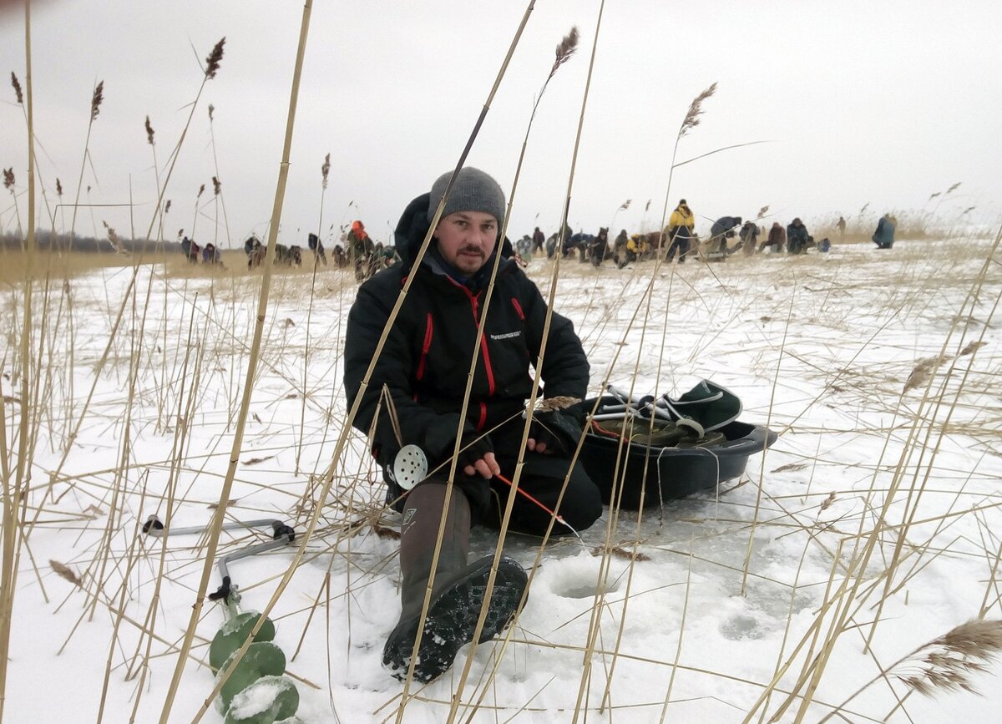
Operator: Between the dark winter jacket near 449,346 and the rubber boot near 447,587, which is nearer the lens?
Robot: the rubber boot
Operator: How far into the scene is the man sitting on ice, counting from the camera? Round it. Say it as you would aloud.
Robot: one hundred eighty-two centimetres
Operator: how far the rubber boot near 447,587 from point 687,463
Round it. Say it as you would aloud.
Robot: eighty-three centimetres
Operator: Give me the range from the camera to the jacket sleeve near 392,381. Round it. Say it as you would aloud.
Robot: one hundred sixty-seven centimetres
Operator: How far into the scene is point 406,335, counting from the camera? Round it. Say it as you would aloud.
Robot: one hundred seventy-six centimetres
